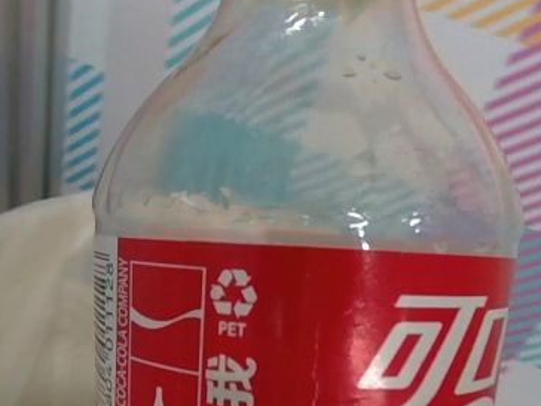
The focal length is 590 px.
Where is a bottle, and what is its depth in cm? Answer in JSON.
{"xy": [306, 207], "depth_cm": 6.0}
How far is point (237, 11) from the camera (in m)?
0.074
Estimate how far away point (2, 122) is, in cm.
34.7
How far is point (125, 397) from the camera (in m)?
0.067
